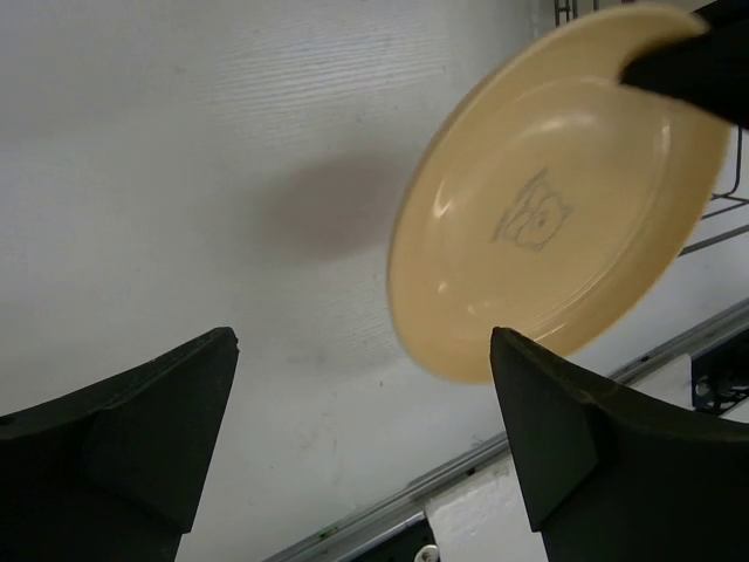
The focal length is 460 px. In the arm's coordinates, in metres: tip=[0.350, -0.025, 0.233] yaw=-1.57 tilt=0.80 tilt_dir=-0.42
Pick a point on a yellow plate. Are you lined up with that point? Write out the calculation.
Yellow plate: at (557, 193)
Where the gripper would land if lowered straight down: (258, 263)
Offset right in the picture ~ 0.131 m
Offset up in the picture ~ 0.049 m
Picture right, in the arm's axes = (cos(yaw), sin(yaw)) = (cos(-1.57), sin(-1.57)) = (0.001, -1.000)
Picture up, in the arm's axes = (-sin(yaw), cos(yaw)) = (1.000, 0.001)
Move = offset right * picture right + offset up * picture up = 0.131 * (0.001, -1.000) + 0.049 * (1.000, 0.001) = (0.049, -0.131) m
Target = tip + move = (0.350, -0.025) + (0.049, -0.131) = (0.399, -0.156) m
Length of the move = sqrt(0.049**2 + (-0.131)**2) = 0.140 m
Lined up (within 0.02 m)? 0.140 >= 0.02, so no
